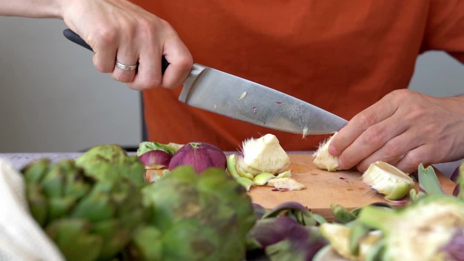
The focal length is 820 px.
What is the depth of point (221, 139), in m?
1.099
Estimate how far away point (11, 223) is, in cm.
49.4
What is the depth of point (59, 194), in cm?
50.8
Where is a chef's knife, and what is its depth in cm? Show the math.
Position in the image: (247, 100)
Opposite edges: (63, 33), (338, 129)
Size in the image = √((338 − 63)² + (129 − 33)²) = 291 px
Actual size ≈ 31.7 cm
Depth = focal length × actual size ÷ size in the image = 820 × 31.7 ÷ 291 = 89.3 cm
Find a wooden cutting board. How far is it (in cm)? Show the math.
Position in the image: (326, 187)
Opposite edges: (248, 192), (454, 185)
Size in the image = √((454 − 248)² + (192 − 185)²) = 206 px
Actual size ≈ 20.1 cm
Depth = focal length × actual size ÷ size in the image = 820 × 20.1 ÷ 206 = 80.0 cm
